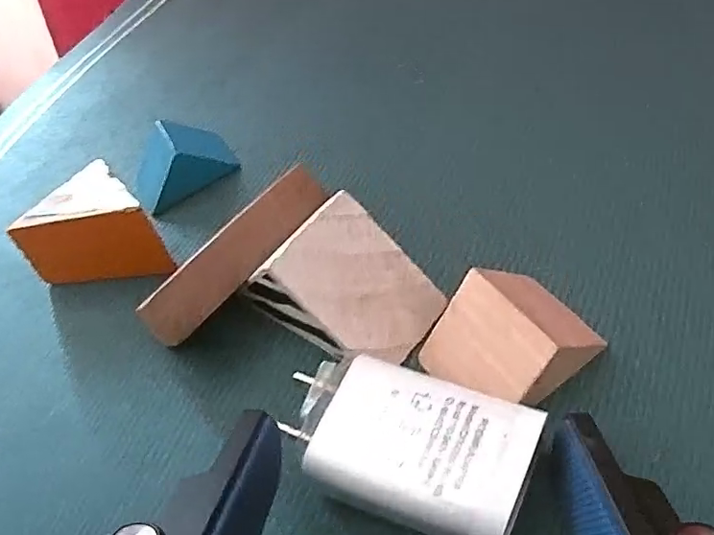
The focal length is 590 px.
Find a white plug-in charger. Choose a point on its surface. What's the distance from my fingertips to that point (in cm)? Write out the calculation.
Where the fingertips would meet: at (416, 431), depth ≈ 12.9 cm
White plug-in charger: at (426, 451), depth ≈ 10.7 cm
Ahead = object depth - fingertip depth = 10.7 - 12.9 = -2.2 cm
Right of the fingertips ≈ 0.2 cm
Down from the fingertips ≈ -0.2 cm
Straight-line distance = sqrt(ahead^2 + right^2 + down^2) = sqrt((-2.2)^2 + 0.2^2 + (-0.2)^2) = 2.2 cm
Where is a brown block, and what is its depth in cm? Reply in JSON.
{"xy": [231, 257], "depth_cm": 14.8}
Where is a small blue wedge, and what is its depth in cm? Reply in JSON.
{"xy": [181, 166], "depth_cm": 19.4}
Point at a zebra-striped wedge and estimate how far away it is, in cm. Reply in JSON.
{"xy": [349, 281], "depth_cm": 14.3}
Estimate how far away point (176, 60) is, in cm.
28.4
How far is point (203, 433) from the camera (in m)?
0.140
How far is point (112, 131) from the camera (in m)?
0.247
